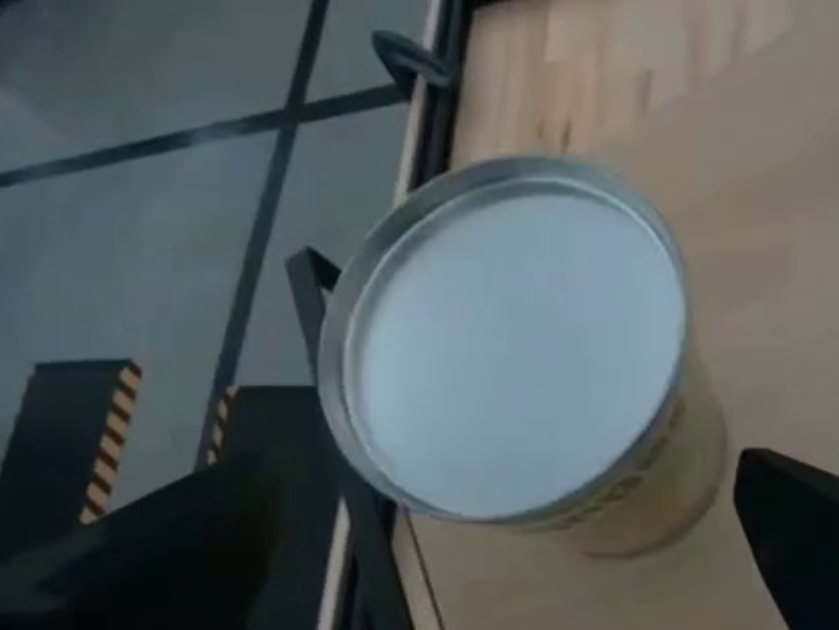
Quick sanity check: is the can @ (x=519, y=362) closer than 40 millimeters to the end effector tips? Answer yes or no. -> Yes
